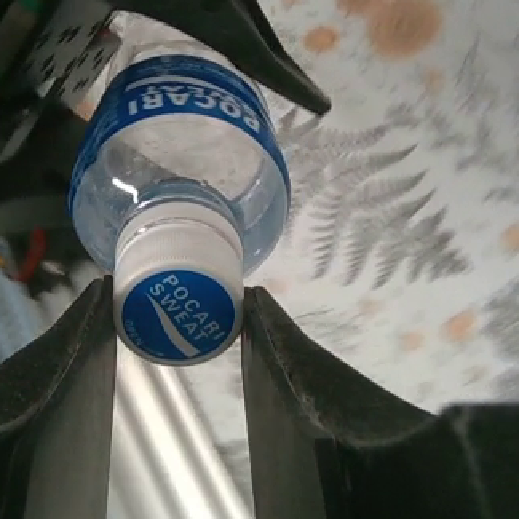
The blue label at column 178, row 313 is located 1.7 cm from the end effector's fingertips.
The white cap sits 2.1 cm from the gripper's fingertips.
